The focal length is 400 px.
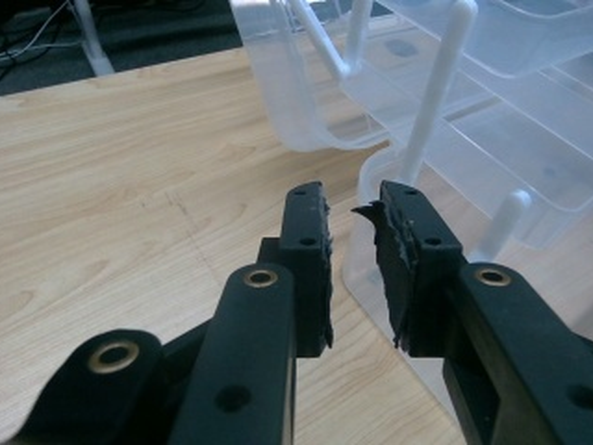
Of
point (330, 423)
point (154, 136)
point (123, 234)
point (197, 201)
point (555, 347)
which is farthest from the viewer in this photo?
point (154, 136)

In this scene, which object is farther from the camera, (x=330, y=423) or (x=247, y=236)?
(x=247, y=236)

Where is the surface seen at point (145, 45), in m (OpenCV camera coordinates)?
(-0.635, -0.748, 1.736)

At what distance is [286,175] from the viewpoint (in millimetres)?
383

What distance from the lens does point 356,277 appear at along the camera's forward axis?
310 millimetres

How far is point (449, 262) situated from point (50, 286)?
29.7cm

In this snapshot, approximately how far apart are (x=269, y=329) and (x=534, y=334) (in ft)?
0.133

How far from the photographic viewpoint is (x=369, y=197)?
23.5cm

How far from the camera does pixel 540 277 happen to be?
330 mm

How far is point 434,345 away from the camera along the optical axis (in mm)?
87

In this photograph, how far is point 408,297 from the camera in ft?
0.275

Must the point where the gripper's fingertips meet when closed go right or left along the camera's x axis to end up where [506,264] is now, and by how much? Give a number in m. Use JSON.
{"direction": "right", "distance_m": 0.164}

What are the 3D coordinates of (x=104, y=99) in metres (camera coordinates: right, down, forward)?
(-0.201, -0.130, 0.434)

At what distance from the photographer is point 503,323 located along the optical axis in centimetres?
6.1

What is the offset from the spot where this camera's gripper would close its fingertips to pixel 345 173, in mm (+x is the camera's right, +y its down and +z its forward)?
(31, -50, 281)

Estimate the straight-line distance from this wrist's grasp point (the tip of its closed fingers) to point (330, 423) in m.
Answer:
0.183

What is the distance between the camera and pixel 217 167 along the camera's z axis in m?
0.381

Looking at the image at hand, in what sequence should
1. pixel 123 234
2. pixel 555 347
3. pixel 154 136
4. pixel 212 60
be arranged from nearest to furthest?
pixel 555 347, pixel 123 234, pixel 154 136, pixel 212 60

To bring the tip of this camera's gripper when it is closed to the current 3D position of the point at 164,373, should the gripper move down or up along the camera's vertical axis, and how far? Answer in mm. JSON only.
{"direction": "down", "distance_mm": 21}

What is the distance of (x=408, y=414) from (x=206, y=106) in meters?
0.354

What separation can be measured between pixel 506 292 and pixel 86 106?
453 millimetres

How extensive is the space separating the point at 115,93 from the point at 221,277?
263mm

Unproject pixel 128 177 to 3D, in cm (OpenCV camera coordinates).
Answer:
(-14.8, -4.0, 36.6)

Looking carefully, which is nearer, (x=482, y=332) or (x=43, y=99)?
(x=482, y=332)

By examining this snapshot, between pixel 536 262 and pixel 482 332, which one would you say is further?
pixel 536 262

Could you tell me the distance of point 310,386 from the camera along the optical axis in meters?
0.260

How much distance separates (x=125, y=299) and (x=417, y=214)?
0.832 feet
